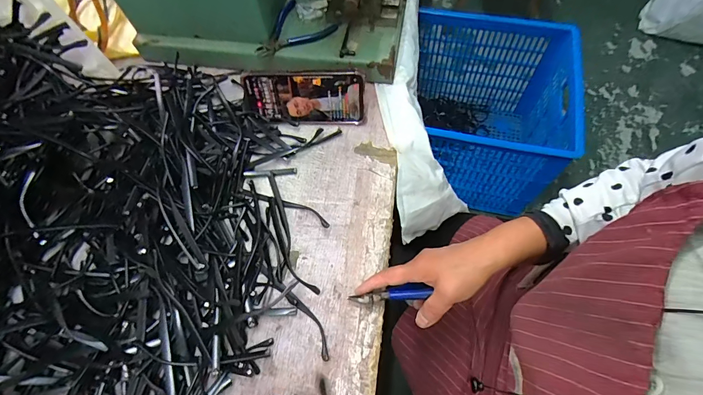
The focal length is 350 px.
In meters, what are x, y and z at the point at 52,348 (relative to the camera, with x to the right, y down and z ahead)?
(-0.328, 0.165, 0.385)

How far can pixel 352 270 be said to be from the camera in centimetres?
41.7

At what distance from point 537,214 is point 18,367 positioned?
0.567m

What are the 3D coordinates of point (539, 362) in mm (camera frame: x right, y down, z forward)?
(138, 121, 258)

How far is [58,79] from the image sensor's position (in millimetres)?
422

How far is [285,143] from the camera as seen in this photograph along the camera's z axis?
1.644 feet

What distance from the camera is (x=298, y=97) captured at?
48.4 cm

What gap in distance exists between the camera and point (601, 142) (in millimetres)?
1341

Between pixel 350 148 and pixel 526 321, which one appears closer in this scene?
pixel 526 321

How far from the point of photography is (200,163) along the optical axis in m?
0.429

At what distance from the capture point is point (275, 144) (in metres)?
0.500

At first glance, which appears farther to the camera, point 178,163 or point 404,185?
point 404,185

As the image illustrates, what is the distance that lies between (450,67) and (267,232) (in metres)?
1.140

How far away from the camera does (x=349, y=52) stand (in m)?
0.516

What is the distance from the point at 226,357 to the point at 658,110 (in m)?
1.754

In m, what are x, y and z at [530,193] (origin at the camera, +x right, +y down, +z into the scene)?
(0.544, -0.011, 1.065)

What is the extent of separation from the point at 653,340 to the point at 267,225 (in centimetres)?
36.8

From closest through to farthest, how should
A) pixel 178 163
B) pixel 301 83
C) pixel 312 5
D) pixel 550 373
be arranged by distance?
pixel 550 373 → pixel 178 163 → pixel 301 83 → pixel 312 5

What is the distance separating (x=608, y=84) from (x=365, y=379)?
1.633 meters

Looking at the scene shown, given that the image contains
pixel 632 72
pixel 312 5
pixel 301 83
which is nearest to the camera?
pixel 301 83

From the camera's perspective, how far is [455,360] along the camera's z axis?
1.427ft

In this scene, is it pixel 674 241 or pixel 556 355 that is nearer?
pixel 674 241

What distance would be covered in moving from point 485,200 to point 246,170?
907mm
